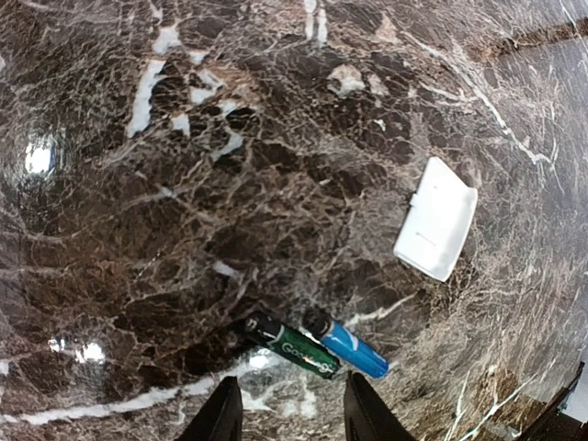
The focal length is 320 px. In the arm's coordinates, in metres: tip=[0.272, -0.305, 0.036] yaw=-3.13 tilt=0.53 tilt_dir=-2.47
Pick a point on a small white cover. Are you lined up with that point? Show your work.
Small white cover: pixel (434, 231)
Going straight down, the gripper lands at: (270, 360)
Offset right in the picture ≈ 0.080 m
Offset up in the picture ≈ 0.044 m
Picture right, in the arm's axes = (cos(yaw), sin(yaw)) = (cos(-3.13), sin(-3.13)) = (-1.000, -0.012)
Picture up, in the arm's axes = (-sin(yaw), cos(yaw)) = (0.012, -1.000)
Move = offset right × picture right + offset up × picture up = 0.080 × (-1.000, -0.012) + 0.044 × (0.012, -1.000) = (-0.079, -0.045) m
New position = tip + move = (0.272, -0.305) + (-0.079, -0.045) = (0.193, -0.350) m
Distance to move = √((-0.079)² + (-0.045)²) = 0.091 m
Lined up (within 0.02 m)? 0.091 ≥ 0.02, so no
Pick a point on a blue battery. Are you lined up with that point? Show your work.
Blue battery: pixel (325, 330)
Going straight down, the gripper lands at: (270, 360)
Offset right in the picture ≈ 0.019 m
Offset up in the picture ≈ 0.013 m
Picture right, in the arm's axes = (cos(yaw), sin(yaw)) = (cos(-3.13), sin(-3.13)) = (-1.000, -0.012)
Picture up, in the arm's axes = (-sin(yaw), cos(yaw)) = (0.012, -1.000)
Move = offset right × picture right + offset up × picture up = 0.019 × (-1.000, -0.012) + 0.013 × (0.012, -1.000) = (-0.019, -0.013) m
New position = tip + move = (0.272, -0.305) + (-0.019, -0.013) = (0.253, -0.318) m
Distance to move = √((-0.019)² + (-0.013)²) = 0.023 m
Lined up (within 0.02 m)? 0.023 ≥ 0.02, so no
